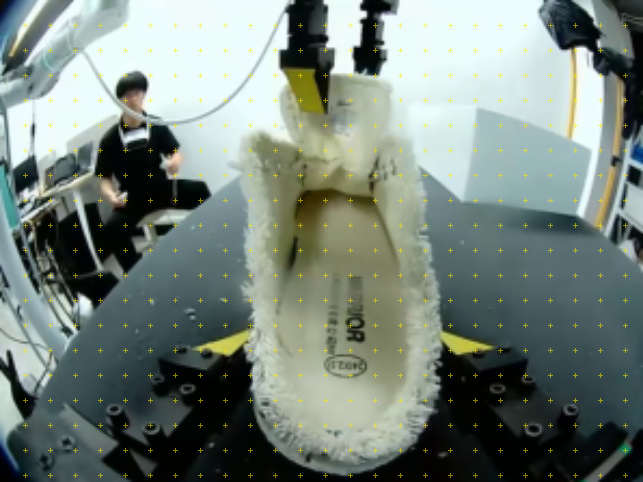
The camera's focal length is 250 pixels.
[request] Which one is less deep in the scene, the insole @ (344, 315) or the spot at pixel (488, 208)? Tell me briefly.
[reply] The insole @ (344, 315) is in front.
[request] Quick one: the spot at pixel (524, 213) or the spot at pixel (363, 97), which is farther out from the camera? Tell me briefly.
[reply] The spot at pixel (524, 213), it's more distant.
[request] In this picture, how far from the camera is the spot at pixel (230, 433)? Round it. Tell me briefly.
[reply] Close to 8cm.
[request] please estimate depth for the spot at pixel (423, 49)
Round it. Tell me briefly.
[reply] Maybe 103cm.
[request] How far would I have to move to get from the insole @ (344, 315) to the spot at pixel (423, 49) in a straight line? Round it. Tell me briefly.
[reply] About 153cm apart.
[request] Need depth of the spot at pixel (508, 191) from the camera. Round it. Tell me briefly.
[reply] It's roughly 31cm from the lens.
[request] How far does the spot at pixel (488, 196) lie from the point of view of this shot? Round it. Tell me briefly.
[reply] 32cm, roughly.
